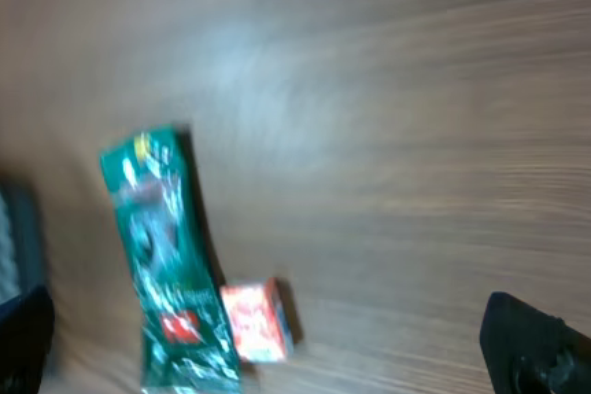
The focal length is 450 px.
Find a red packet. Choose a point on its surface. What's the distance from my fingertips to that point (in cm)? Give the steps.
Where the fingertips would meet: pixel (266, 313), depth ≈ 9.5 cm
Red packet: pixel (251, 301), depth ≈ 41.9 cm
Ahead = object depth - fingertip depth = 41.9 - 9.5 = 32.4 cm
Right of the fingertips ≈ -1.5 cm
Down from the fingertips ≈ 10.8 cm
Straight-line distance = √(ahead² + right² + down²) = √(32.4² + (-1.5)² + 10.8²) = 34.2 cm
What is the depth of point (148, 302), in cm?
51.4
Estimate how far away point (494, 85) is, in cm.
31.0
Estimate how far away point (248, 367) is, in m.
0.46
